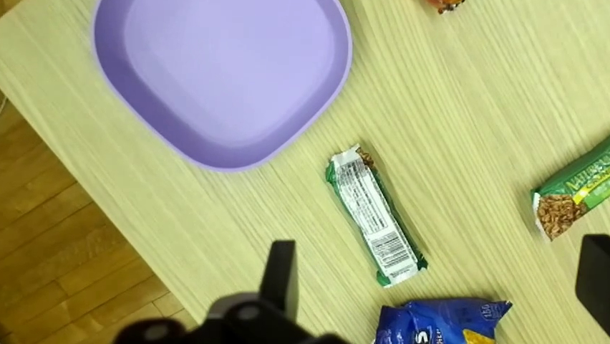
Distance from camera to the blue chip bag at (442, 333): does it exceed 110cm? (Y/N) N
From the viewpoint of this shot, is the surface at (313, 180) under 70cm away? (Y/N) Y
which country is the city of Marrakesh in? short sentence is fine Marrakesh is in Morocco.
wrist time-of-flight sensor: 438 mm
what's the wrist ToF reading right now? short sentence The wrist time-of-flight sensor reads 438 mm.
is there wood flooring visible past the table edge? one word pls Yes
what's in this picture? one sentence A top-down view of a pale wood-grain table with an empty purple dish, green-wrapped snack bars and a blue snack bag, with dark gripper parts at the bottom and right edges.
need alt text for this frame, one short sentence A purple dish and several wrapped snacks on a light wood-grain table, seen from a gripper camera.
